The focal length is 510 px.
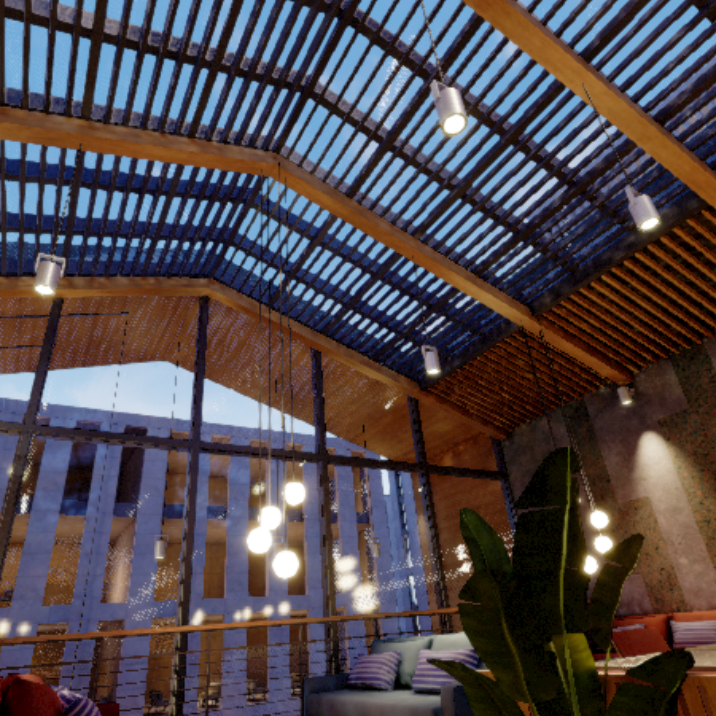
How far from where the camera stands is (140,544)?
21.3 meters

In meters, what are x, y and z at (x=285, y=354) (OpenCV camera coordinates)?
(-1.38, -0.08, 9.60)

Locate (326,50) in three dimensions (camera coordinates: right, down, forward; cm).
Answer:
(-32, -309, 511)

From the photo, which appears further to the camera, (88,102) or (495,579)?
(88,102)

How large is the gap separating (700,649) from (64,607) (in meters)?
22.4

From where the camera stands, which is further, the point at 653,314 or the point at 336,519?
the point at 336,519

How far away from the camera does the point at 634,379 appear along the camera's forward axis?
8.11 metres

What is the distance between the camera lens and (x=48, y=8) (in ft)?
13.4

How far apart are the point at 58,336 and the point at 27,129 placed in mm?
4587

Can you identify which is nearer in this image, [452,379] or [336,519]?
[452,379]

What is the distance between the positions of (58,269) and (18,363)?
5.73 metres

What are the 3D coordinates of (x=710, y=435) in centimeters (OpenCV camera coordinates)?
(478, 105, 705)

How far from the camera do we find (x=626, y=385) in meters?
8.20

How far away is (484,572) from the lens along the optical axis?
1166 millimetres

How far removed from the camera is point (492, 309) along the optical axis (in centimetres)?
768

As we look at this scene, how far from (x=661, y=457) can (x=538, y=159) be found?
472 cm

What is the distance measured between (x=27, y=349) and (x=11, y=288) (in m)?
2.32

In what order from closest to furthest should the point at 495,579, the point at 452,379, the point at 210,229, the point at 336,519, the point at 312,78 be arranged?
the point at 495,579 < the point at 312,78 < the point at 210,229 < the point at 452,379 < the point at 336,519

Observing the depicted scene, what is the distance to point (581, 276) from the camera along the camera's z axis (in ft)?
22.4

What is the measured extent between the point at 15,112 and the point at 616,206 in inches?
247

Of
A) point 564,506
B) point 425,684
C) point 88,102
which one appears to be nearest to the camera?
point 564,506

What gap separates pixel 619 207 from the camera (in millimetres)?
6276

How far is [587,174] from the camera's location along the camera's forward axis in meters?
5.80
